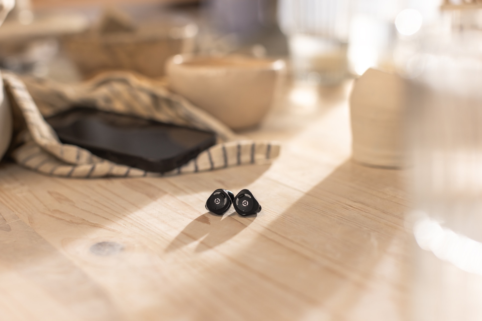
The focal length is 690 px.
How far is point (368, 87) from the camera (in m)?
0.565
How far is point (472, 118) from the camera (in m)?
0.440
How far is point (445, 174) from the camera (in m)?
0.429
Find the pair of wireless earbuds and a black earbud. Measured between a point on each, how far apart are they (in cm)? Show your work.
Pair of wireless earbuds: pixel (237, 201), depth ≈ 51.2 cm
Black earbud: pixel (220, 201), depth ≈ 50.9 cm
Difference in the image plane ≈ 1.3 cm
Depth difference = 51.2 - 50.9 = 0.3 cm
Total distance = √(difference in the image plane² + depth difference²) = √(1.3² + 0.3²) = 1.3 cm
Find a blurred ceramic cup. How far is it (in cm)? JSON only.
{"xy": [226, 85], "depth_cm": 65.9}
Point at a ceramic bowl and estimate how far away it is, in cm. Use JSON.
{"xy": [130, 48], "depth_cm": 78.2}
